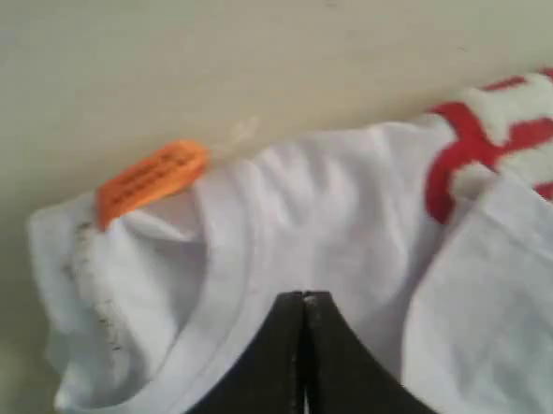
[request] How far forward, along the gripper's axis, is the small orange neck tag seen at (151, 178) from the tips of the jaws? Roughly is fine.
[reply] Along the gripper's pointing direction, the small orange neck tag seen at (151, 178) lies ahead of the fingertips by 7 centimetres.
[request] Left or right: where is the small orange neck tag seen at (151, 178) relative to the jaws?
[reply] Aligning the TCP with the small orange neck tag seen at (151, 178) requires a shift to the left.
